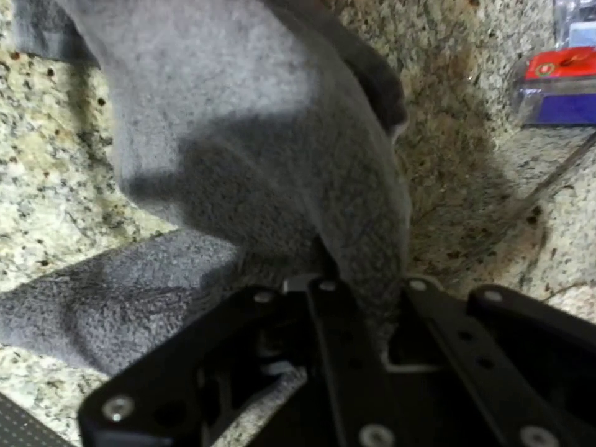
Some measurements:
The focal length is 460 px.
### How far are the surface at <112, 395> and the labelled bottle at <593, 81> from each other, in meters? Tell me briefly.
I'd say 0.485 m.

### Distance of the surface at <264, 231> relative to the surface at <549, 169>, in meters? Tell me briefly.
It's about 0.390 m.

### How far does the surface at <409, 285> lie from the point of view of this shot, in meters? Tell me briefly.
0.134 m, roughly.

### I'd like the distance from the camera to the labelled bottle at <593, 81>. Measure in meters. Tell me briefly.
That's 0.429 m.

